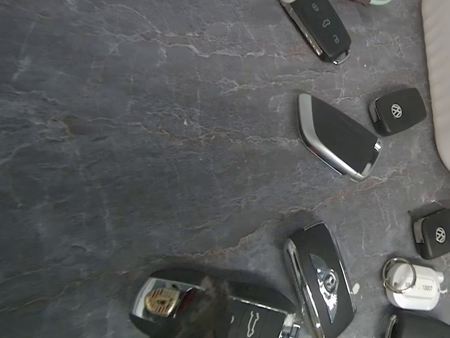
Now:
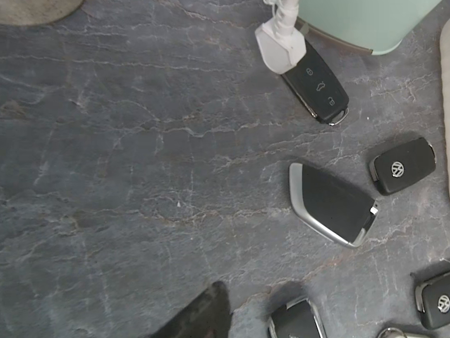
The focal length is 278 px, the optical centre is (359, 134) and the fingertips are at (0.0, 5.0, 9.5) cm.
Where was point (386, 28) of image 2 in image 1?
out of view
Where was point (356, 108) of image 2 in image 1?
[354, 54]
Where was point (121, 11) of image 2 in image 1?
out of view
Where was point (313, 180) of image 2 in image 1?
[323, 111]
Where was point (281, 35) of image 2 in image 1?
out of view
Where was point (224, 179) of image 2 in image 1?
[232, 103]
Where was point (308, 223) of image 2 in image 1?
[318, 153]
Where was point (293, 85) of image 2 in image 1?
[299, 19]
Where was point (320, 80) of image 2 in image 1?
[325, 17]
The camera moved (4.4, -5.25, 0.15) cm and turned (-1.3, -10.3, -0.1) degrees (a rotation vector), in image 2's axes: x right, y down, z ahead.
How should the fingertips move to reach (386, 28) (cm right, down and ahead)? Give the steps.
In image 1: out of view, so can't triangulate
Depth by eye ≈ 22.6 cm
Right of the camera ≈ 2.2 cm
Down from the camera ≈ -8.1 cm
Offset = (right, down, depth) − fingertips = (2.2, -8.1, 22.6) − (0.0, 5.0, 9.5) = (2.2, -13.1, 13.1) cm
Is that point where the fingertips would close? no
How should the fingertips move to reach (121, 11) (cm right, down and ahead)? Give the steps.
In image 1: out of view, so can't triangulate
Depth by eye ≈ 18.5 cm
Right of the camera ≈ -15.9 cm
Down from the camera ≈ -7.7 cm
Offset = (right, down, depth) − fingertips = (-15.9, -7.7, 18.5) − (0.0, 5.0, 9.5) = (-15.9, -12.7, 9.0) cm
Is that point where the fingertips would close? no
